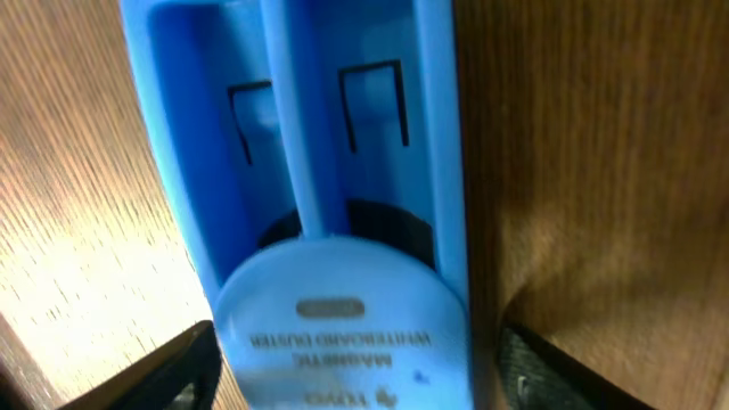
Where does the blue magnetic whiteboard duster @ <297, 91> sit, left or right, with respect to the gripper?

left

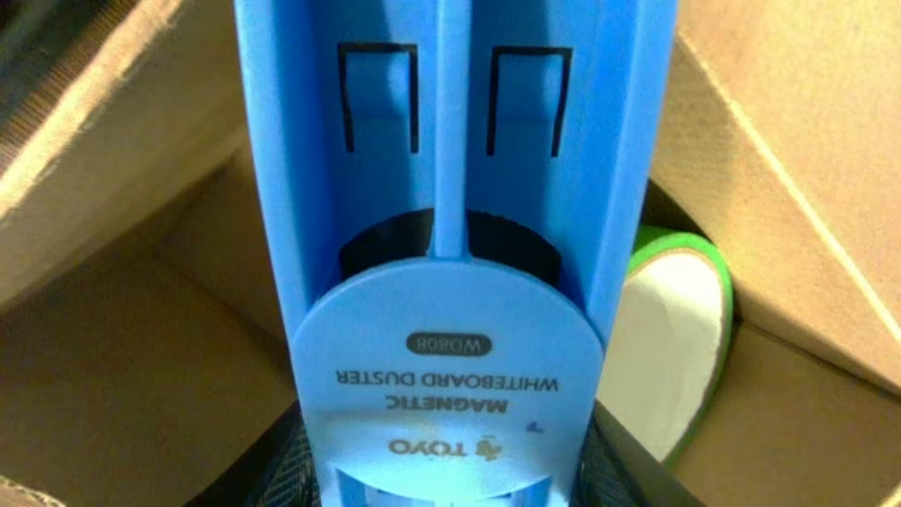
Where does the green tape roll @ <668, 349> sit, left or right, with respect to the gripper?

right

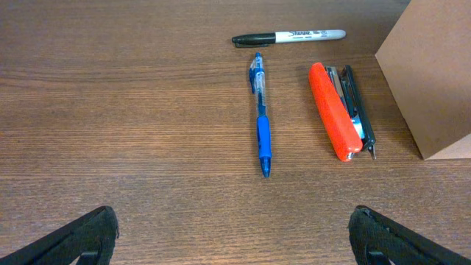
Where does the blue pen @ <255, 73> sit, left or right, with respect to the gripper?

right

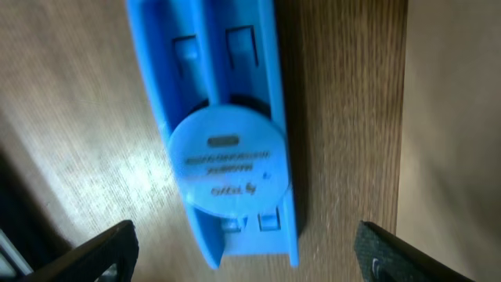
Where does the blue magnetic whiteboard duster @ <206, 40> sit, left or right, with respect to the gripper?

left

